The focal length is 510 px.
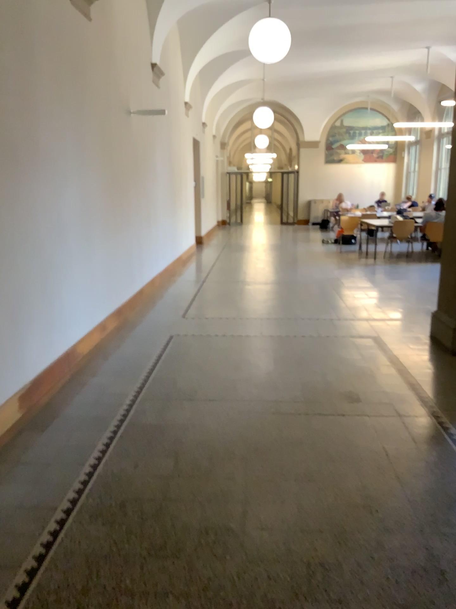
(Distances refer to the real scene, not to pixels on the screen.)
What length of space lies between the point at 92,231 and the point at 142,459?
2.53 metres

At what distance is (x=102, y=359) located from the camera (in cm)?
461

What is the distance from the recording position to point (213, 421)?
11.1 feet

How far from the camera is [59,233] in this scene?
13.0 ft

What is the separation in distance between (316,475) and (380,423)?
80 cm

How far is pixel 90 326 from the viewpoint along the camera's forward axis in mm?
4809

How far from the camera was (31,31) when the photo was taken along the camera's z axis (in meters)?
3.43

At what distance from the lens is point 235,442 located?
3088mm

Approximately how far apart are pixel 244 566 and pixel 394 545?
2.15ft

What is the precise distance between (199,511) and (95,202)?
325 cm

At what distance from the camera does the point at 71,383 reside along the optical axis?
4055mm

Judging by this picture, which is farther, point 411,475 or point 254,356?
point 254,356

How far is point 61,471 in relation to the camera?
277cm

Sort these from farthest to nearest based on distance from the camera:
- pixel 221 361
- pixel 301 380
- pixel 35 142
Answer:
pixel 221 361 → pixel 301 380 → pixel 35 142

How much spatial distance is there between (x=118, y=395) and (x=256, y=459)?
135 cm

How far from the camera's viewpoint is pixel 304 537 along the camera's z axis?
7.33 feet

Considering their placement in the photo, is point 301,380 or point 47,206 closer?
point 47,206

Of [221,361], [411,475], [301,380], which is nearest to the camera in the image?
[411,475]

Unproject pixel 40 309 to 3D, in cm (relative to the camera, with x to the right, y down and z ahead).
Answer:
(-132, 8, 361)

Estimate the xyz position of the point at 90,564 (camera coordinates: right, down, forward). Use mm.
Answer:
(-558, 1084, 2088)

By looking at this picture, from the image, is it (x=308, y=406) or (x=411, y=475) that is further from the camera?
(x=308, y=406)

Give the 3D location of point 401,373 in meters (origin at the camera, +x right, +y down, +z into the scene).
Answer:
(1.43, 0.62, 4.19)

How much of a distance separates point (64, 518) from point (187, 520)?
568 mm
